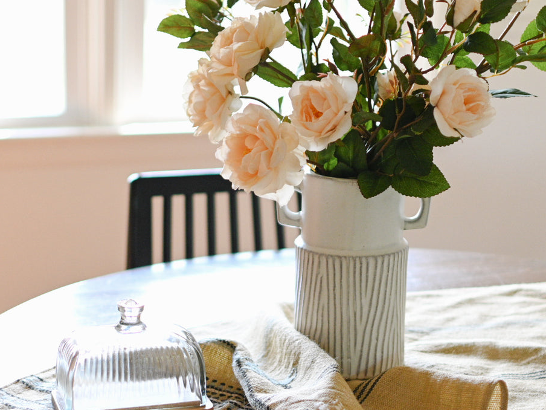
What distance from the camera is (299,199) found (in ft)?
8.29

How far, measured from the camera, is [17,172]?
2.36 m

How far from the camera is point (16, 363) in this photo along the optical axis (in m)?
1.12

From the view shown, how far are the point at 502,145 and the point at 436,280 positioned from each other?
1314 mm

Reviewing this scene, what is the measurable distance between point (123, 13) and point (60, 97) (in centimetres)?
29

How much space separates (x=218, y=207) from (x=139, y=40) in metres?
0.50

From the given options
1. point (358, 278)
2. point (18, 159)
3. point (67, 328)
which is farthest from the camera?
point (18, 159)

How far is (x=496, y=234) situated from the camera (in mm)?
2813

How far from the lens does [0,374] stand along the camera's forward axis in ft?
3.57

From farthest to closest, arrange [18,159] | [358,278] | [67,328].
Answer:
1. [18,159]
2. [67,328]
3. [358,278]

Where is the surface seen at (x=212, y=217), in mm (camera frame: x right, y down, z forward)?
(-119, 25, 1794)

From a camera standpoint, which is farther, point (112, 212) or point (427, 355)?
point (112, 212)

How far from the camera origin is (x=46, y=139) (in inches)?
92.9

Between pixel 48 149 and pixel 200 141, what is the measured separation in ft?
1.34

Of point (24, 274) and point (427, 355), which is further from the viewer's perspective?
point (24, 274)

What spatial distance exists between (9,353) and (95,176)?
1.31 meters

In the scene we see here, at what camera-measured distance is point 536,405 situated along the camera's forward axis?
3.40 ft

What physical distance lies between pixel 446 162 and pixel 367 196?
5.97ft

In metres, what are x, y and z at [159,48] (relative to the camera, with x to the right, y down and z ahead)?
(-0.32, -0.43, 2.53)

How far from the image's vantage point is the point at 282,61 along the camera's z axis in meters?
2.67

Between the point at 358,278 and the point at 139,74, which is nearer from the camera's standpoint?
the point at 358,278

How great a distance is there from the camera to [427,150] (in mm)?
919

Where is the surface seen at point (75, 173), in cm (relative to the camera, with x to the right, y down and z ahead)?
(-53, -8, 241)
